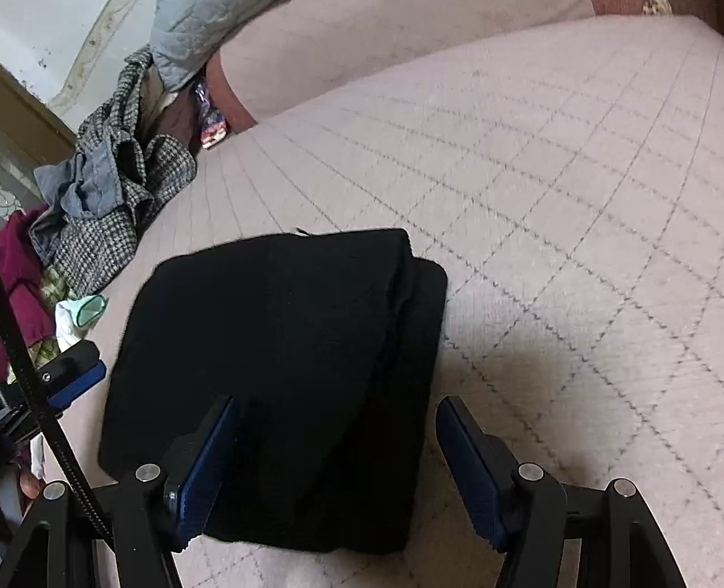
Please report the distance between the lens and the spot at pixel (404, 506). About 109 millimetres
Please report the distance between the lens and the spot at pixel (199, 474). About 71 millimetres
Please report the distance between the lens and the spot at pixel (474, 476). About 77 millimetres
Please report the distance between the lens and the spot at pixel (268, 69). About 491 millimetres
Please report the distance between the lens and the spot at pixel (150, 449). About 134 millimetres
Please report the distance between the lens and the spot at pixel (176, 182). About 551 millimetres
